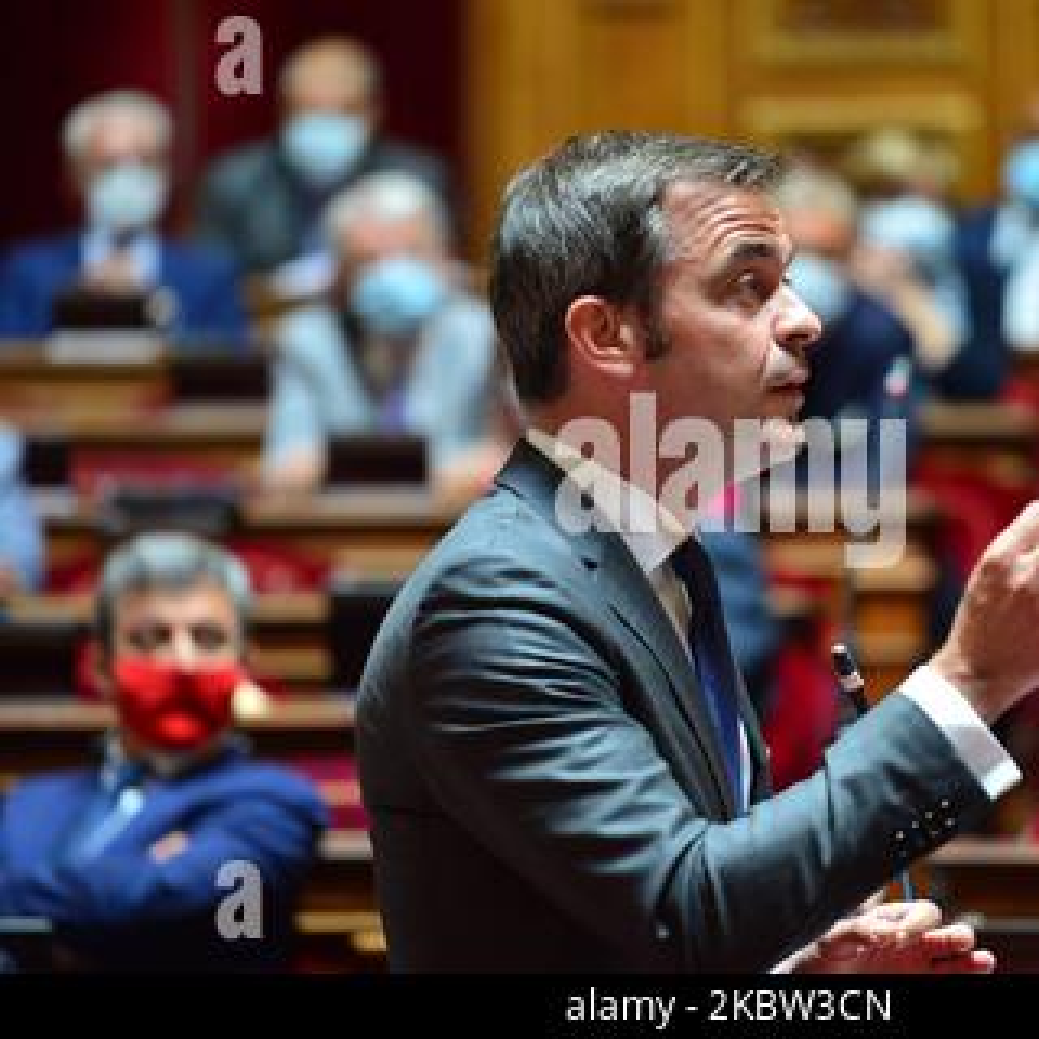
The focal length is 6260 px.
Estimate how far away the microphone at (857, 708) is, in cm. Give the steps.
Opposite edges: (839, 640), (911, 900)
Physical size across the line of sight: about 16.2 cm
Size in pixels = sqrt((911 - 839)^2 + (900 - 640)^2) = 270 px
Depth = focal length * physical size / size in pixels = 6260 * 16.2 / 270 = 375.6 cm
